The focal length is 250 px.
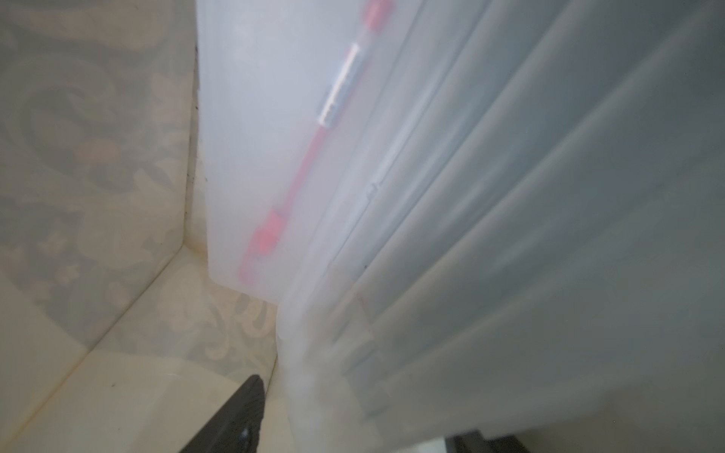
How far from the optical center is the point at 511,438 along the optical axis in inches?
2.51

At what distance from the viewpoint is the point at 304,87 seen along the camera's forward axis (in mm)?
80

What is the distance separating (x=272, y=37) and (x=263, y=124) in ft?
0.088

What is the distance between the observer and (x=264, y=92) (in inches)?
3.32

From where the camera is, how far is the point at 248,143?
0.327 ft

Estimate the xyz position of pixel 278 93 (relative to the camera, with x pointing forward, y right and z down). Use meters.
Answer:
(0.083, -0.025, -0.044)

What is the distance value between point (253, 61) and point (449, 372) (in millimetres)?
108

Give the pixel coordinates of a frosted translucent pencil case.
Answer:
[490,235]

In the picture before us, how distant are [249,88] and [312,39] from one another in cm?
2.8

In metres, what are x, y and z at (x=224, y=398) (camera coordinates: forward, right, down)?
(0.140, -0.071, 0.083)

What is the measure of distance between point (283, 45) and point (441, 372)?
10.2cm

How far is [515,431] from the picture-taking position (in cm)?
6.5

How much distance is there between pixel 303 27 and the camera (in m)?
0.069

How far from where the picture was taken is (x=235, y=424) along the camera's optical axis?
7.0 cm

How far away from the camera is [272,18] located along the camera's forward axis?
70mm
